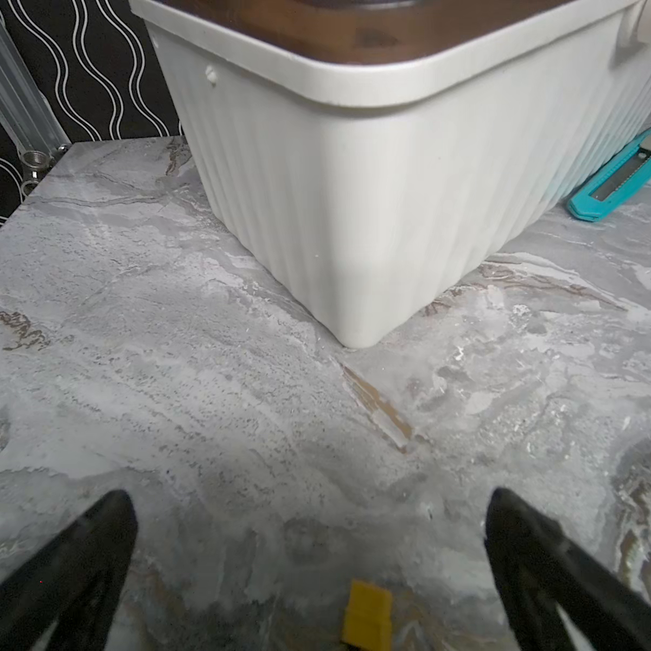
Query: Give the distance from the end effector fingertips to the storage box at (x=376, y=172).
Result: ~3.7 in
